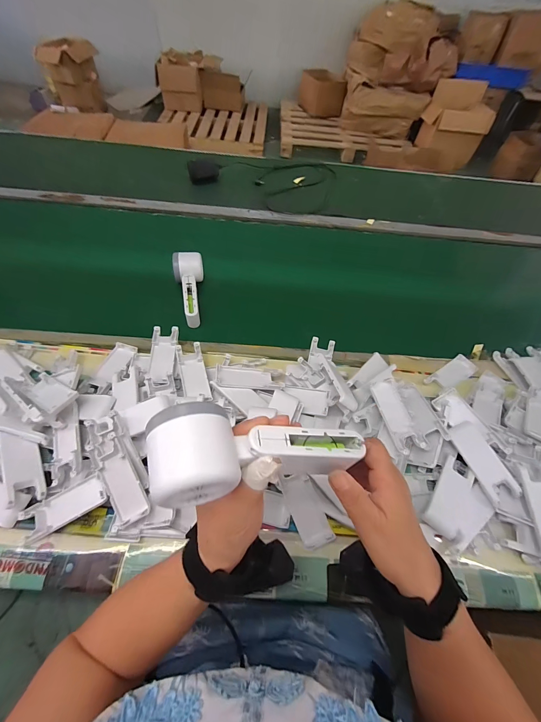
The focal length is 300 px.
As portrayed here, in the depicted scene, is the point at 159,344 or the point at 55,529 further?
the point at 159,344

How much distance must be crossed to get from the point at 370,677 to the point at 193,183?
107.6 cm

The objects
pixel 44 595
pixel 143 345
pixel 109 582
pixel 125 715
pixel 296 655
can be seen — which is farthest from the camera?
pixel 44 595

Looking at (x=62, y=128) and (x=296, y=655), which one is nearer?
(x=296, y=655)

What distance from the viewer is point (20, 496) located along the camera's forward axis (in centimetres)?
36.3

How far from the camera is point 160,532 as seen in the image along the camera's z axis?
1.201 feet

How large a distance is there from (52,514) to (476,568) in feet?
1.69

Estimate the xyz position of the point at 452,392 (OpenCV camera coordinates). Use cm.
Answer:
(27.0, 4.7, 44.8)

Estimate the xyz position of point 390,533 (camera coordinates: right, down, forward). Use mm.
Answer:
(95, 137, 239)

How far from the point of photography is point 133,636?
0.878 feet

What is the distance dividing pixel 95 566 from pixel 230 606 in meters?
0.24

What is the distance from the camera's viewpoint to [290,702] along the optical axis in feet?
0.71

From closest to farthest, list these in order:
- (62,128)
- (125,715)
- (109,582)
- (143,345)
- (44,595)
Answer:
(125,715), (109,582), (143,345), (44,595), (62,128)

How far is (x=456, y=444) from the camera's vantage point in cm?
41.8

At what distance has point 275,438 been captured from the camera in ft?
0.74

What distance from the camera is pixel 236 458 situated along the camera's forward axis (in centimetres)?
21.0

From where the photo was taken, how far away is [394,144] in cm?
221.6

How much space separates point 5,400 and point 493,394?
2.329ft

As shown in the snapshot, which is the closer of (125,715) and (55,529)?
(125,715)

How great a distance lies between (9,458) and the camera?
37.3cm

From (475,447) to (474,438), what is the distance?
0.043ft

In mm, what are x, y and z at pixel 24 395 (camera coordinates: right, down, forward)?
(-341, 48, 418)

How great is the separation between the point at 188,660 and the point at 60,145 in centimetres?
111.7
